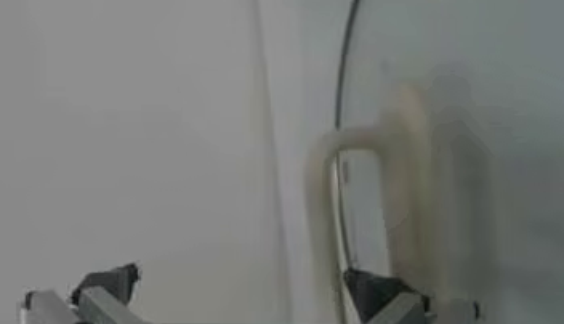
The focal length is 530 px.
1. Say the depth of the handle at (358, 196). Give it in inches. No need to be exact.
It's roughly 14 inches from the lens.
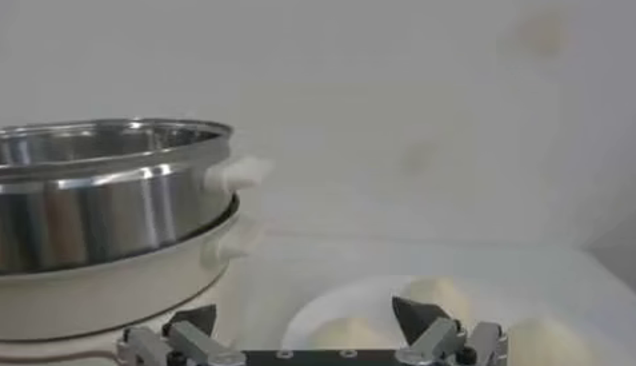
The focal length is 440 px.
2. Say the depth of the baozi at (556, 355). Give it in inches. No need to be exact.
It's roughly 15 inches from the lens.
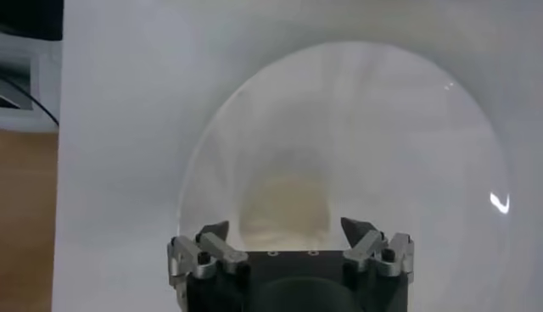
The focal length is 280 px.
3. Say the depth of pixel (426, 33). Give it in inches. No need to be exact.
It's roughly 11 inches from the lens.
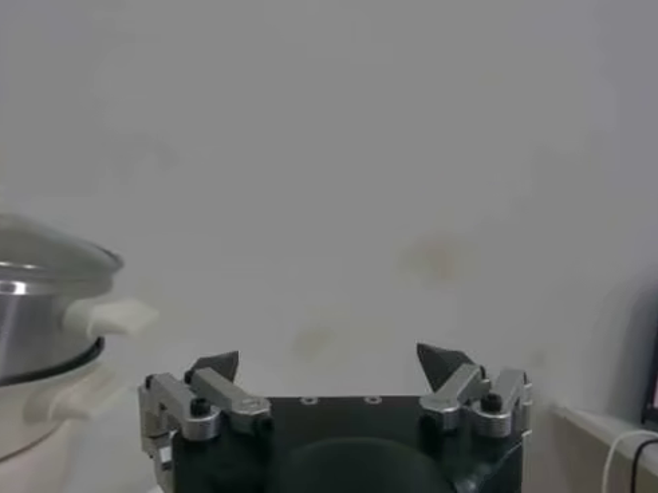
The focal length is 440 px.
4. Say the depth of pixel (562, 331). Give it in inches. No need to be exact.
It's roughly 28 inches from the lens.
